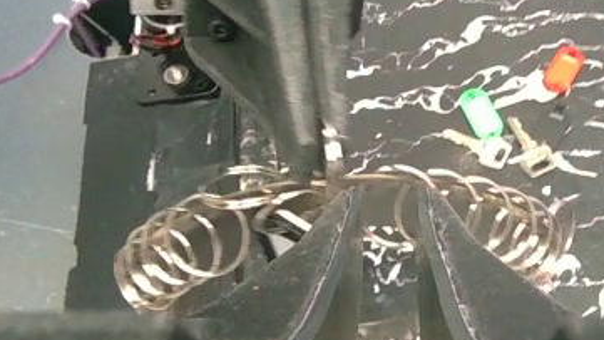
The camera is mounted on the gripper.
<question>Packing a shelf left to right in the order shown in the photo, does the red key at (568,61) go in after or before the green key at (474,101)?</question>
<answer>After</answer>
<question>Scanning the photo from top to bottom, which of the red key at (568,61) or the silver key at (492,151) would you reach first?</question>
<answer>The red key</answer>
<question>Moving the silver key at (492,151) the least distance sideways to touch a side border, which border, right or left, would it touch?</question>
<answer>Right</answer>
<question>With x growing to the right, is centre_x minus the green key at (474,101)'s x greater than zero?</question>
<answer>No</answer>
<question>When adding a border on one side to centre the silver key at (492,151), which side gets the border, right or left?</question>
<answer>Right</answer>
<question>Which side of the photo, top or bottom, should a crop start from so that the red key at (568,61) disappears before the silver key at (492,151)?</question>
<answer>Top</answer>
